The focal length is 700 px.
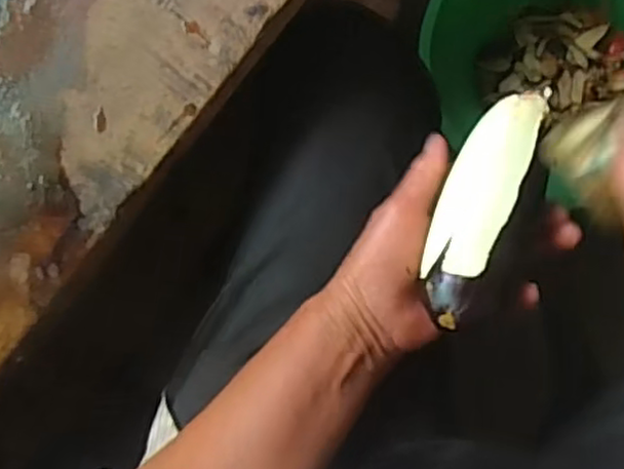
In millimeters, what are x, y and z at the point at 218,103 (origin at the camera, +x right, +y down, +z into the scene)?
(-52, -74, 384)

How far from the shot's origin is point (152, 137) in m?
0.38

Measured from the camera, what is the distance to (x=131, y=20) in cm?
38.3

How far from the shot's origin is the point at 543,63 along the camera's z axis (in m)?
0.83

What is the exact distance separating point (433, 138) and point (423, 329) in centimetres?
10.9

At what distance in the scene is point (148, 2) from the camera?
0.38m

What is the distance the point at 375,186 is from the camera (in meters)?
0.41

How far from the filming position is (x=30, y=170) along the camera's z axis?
0.40 m

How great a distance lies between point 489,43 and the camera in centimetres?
83.1

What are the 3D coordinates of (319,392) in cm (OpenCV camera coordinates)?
(0.5, 7.7, 36.5)

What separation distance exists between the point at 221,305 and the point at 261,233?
0.167 ft

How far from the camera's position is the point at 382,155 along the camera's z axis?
0.42m

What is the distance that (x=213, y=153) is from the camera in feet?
2.26

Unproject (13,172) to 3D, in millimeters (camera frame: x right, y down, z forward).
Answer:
(-168, -37, 404)

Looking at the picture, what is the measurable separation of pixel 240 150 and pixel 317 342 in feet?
1.20

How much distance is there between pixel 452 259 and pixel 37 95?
0.810 ft
